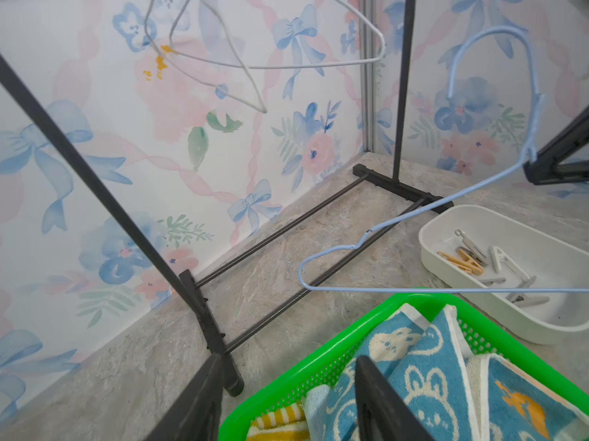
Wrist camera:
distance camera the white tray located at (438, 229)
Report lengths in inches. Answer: about 19.8 inches
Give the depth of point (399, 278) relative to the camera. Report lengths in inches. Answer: about 19.4 inches
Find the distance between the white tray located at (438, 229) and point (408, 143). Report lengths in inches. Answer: about 16.7 inches
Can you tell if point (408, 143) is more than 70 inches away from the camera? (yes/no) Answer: no
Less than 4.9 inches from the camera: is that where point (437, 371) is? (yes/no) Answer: no
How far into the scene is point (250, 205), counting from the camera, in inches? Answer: about 27.0 inches
